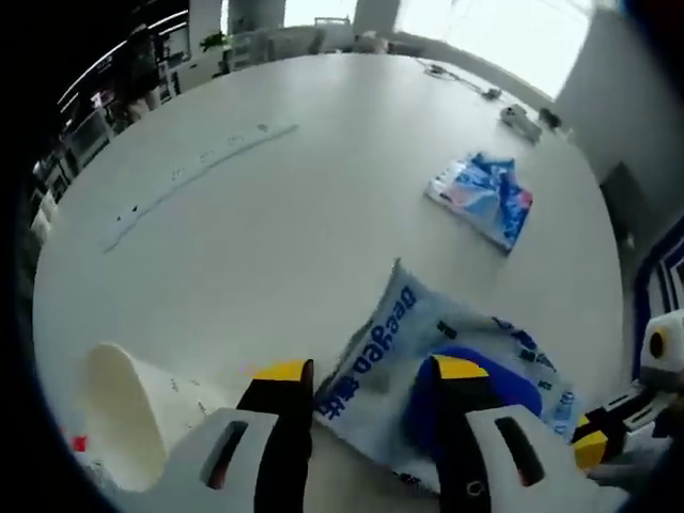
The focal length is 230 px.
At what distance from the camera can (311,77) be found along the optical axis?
0.39 metres

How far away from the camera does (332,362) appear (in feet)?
0.42

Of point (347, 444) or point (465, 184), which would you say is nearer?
point (347, 444)

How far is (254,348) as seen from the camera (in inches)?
4.87

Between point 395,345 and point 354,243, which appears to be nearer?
point 395,345

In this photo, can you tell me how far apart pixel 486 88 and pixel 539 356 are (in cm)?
121.6

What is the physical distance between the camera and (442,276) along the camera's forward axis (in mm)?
168

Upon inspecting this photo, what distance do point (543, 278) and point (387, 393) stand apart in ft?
0.65

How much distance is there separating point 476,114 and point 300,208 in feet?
1.62

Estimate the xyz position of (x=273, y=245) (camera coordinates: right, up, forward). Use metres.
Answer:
(-0.069, 0.014, 0.162)

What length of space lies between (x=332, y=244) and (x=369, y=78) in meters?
0.51

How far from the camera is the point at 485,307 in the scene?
0.16 meters

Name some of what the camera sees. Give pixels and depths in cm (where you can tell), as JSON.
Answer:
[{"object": "white paper cup", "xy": [120, 421]}, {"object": "blue tissue pack", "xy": [483, 200], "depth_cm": 17.6}, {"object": "white table", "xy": [266, 202], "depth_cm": 18.1}]

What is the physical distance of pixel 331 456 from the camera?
0.10 meters

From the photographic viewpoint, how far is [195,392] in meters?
0.10

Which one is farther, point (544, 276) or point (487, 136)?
point (487, 136)

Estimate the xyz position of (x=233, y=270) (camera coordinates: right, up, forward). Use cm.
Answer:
(-9.6, -0.5, 14.7)

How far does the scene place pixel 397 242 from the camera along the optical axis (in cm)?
17.8
